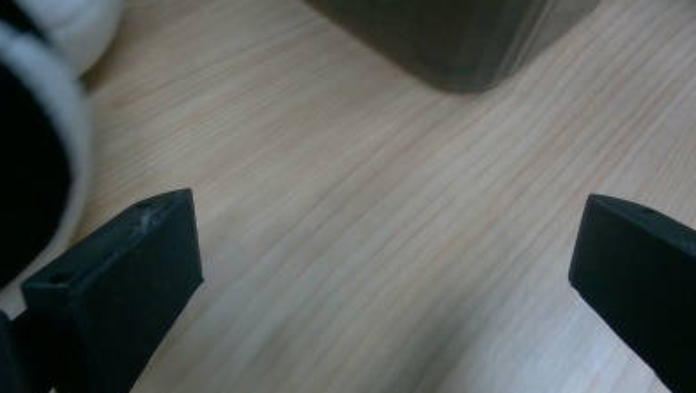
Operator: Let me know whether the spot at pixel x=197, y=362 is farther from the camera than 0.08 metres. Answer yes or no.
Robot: Yes
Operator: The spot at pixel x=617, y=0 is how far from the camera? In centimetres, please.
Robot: The camera is 21.7 centimetres from the spot at pixel x=617, y=0.
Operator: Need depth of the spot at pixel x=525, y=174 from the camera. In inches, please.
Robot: About 6.1 inches from the camera.
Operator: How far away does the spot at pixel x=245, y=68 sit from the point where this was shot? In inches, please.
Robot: I'd say 7.3 inches.
